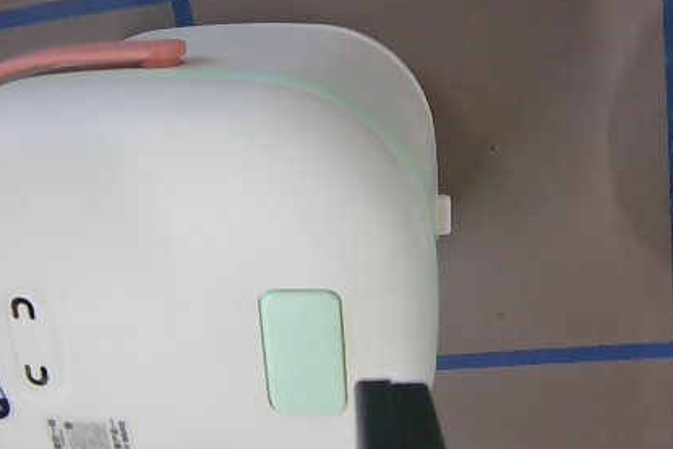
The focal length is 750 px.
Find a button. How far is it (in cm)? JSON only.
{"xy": [302, 320], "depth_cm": 23.2}
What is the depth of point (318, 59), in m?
0.28
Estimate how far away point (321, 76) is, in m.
0.25
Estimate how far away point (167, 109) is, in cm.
22.8
